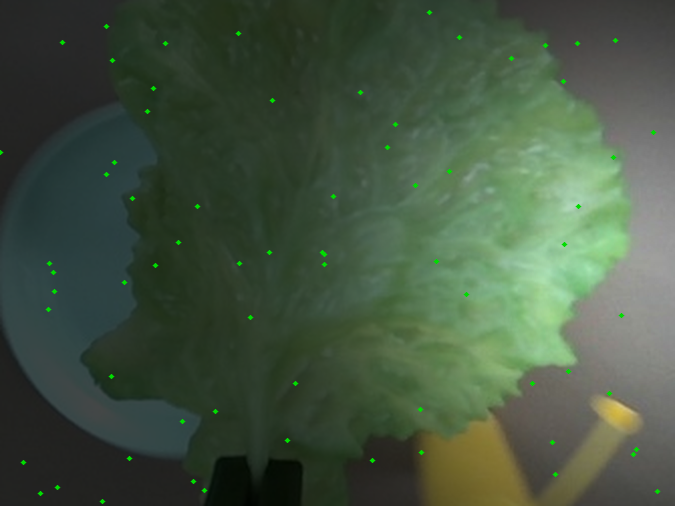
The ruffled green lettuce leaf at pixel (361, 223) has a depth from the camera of 15.1 centimetres.
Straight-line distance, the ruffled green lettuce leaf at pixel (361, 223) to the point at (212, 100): 3.7 centimetres.
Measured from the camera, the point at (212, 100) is 14.6 centimetres away.
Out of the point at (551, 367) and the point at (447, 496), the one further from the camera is the point at (551, 367).
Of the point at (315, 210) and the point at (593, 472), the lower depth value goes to the point at (315, 210).
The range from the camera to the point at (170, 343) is 15.5 centimetres.
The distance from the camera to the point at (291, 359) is 15.2 centimetres.
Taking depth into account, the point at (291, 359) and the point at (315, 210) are 2.9 centimetres apart.
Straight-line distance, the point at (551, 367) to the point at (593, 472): 6.7 centimetres.
